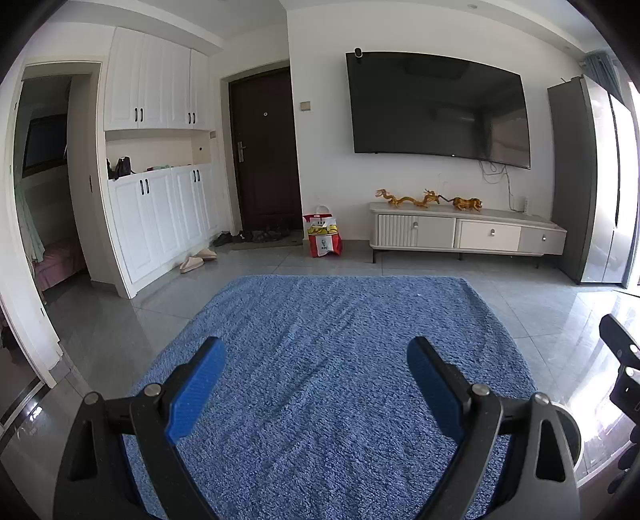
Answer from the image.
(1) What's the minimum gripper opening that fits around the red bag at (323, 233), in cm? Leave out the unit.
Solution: 24
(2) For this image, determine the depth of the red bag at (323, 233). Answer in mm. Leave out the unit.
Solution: 1885
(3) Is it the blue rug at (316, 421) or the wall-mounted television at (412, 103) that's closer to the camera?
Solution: blue rug
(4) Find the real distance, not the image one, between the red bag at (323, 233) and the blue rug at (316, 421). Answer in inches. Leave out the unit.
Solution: 67
